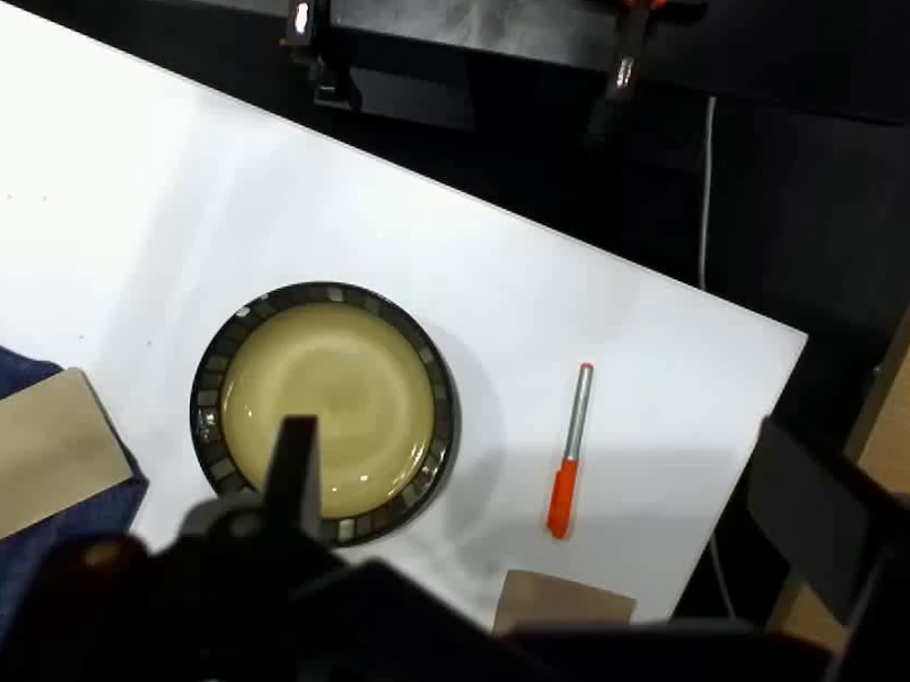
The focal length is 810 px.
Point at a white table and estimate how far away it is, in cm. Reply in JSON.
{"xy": [35, 210], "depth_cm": 66.1}
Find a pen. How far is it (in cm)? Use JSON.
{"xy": [573, 453], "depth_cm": 63.5}
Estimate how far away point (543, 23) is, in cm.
53.6
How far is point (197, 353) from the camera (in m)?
0.654
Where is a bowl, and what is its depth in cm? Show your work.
Position in the image: (332, 379)
Edges: (205, 353), (451, 463)
Size in pixels = sqrt((451 - 205)**2 + (463 - 353)**2) = 269 px
True size ~ 19.8 cm
Distance from the camera = focal length * true size / size in pixels = 810 * 19.8 / 269 = 59.6 cm
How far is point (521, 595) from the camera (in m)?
0.654
